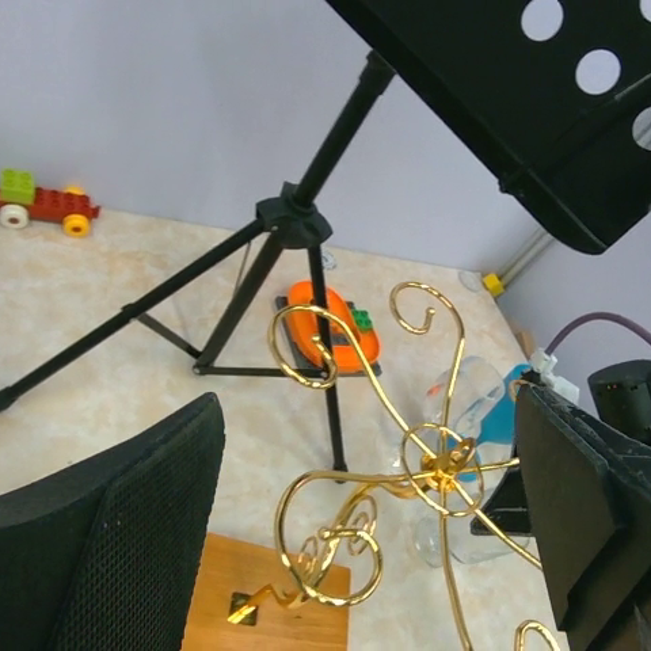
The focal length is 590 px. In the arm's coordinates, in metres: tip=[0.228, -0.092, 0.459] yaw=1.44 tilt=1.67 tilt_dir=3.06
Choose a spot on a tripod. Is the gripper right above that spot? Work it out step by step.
Tripod: pixel (297, 229)
Where the gripper would land: below the image
Offset right in the image ≈ 0.021 m
Offset up in the image ≈ 0.305 m
Image right, in the arm's axes = (cos(yaw), sin(yaw)) = (cos(1.44), sin(1.44)) = (0.130, 0.991)
Image up, in the arm's axes = (-sin(yaw), cos(yaw)) = (-0.991, 0.130)
Move = offset right · image right + offset up · image up = 0.021 · (0.130, 0.991) + 0.305 · (-0.991, 0.130) = (-0.300, 0.060) m
Target = tip + move = (0.228, -0.092) + (-0.300, 0.060) = (-0.072, -0.032) m
Distance to move = √((-0.300)² + 0.060²) = 0.306 m
Lined up (within 0.02 m)? 0.306 ≥ 0.02, so no
